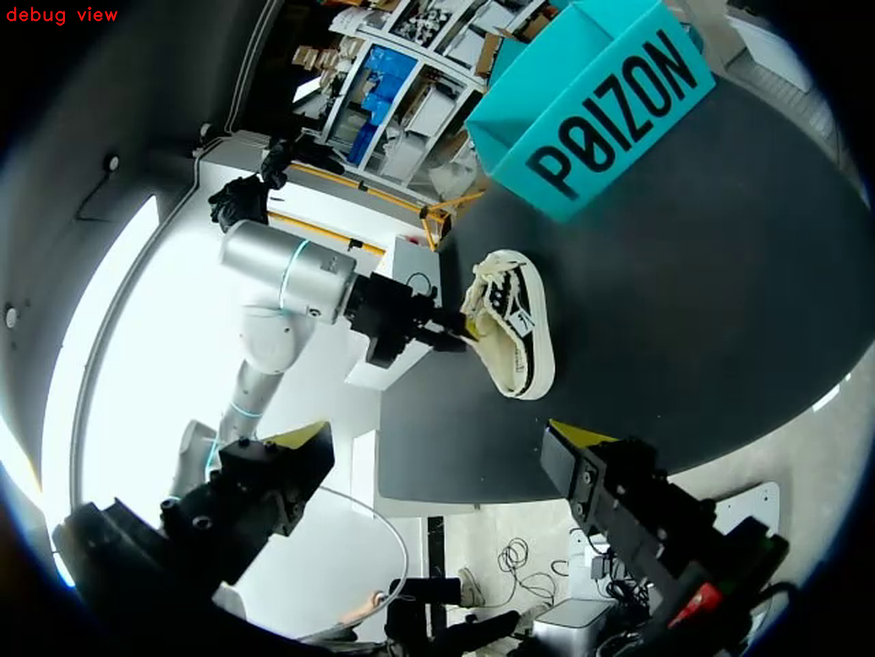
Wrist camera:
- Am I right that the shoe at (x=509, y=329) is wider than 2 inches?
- yes
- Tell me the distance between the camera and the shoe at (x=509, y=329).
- Depth: 14.1 inches.
